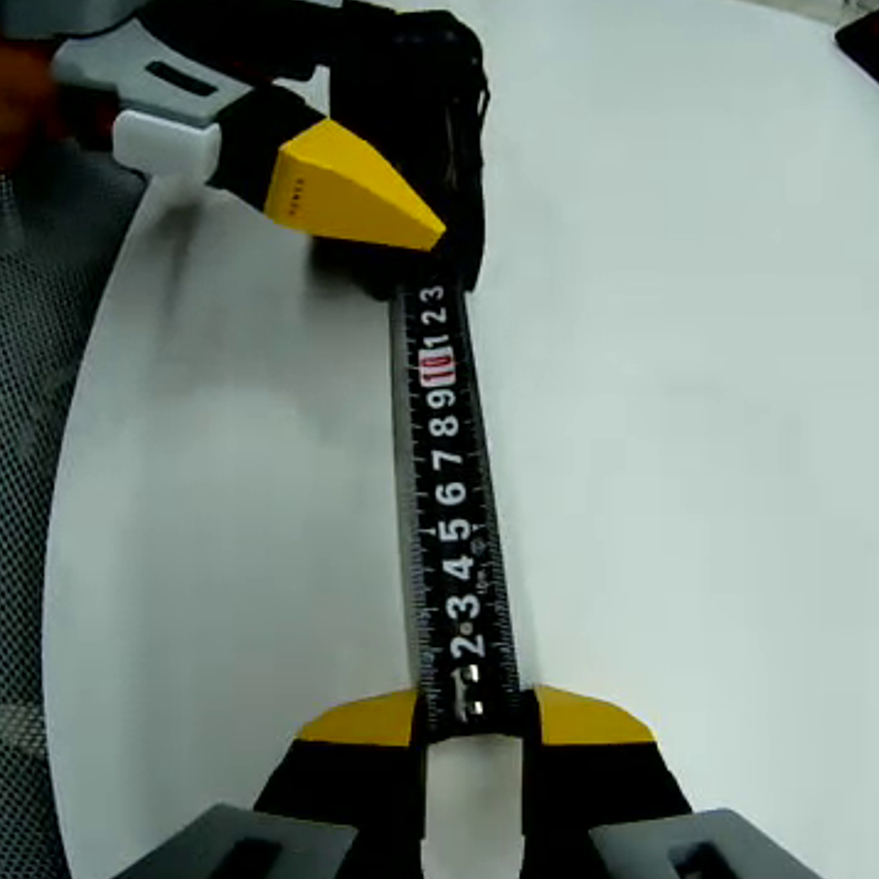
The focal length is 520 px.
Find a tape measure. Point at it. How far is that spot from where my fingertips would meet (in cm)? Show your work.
Where the fingertips would meet: pixel (491, 670), depth ~ 12.5 cm
Tape measure: pixel (466, 673), depth ~ 10.9 cm
Ahead = object depth - fingertip depth = 10.9 - 12.5 = -1.6 cm
Right of the fingertips ~ -0.6 cm
Down from the fingertips ~ -0.7 cm
Total distance = sqrt(ahead**2 + right**2 + down**2) = sqrt((-1.6)**2 + (-0.6)**2 + (-0.7)**2) = 1.8 cm
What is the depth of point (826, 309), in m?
0.17
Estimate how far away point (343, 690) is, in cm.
12.7
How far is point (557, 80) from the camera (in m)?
0.23
